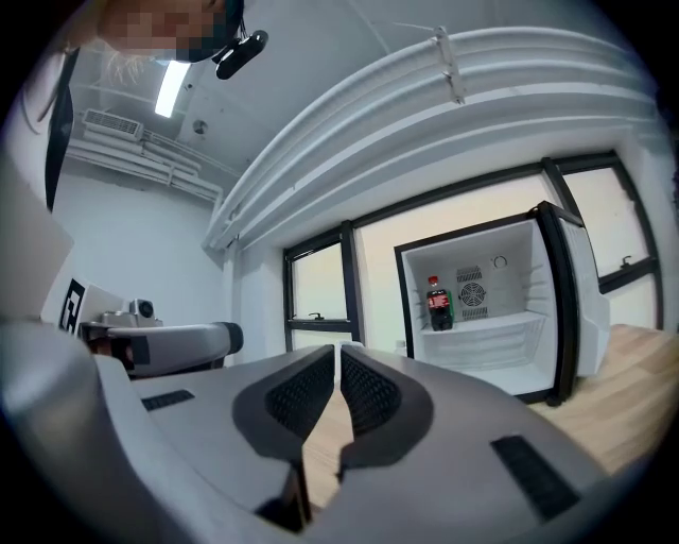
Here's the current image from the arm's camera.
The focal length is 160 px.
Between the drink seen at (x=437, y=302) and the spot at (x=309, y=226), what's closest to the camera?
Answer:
I'd say the drink seen at (x=437, y=302).
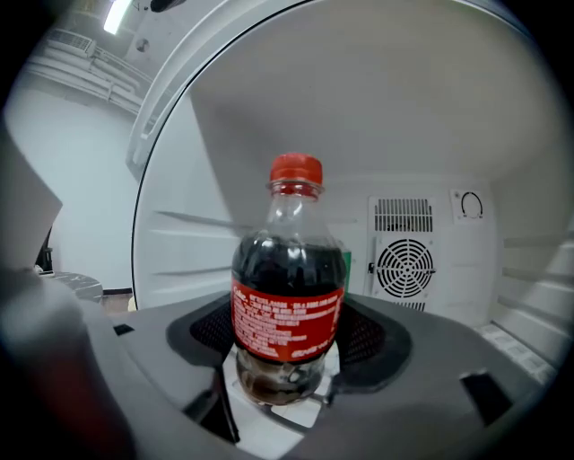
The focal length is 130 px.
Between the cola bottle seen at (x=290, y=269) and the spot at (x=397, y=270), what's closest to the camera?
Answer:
I'd say the cola bottle seen at (x=290, y=269).
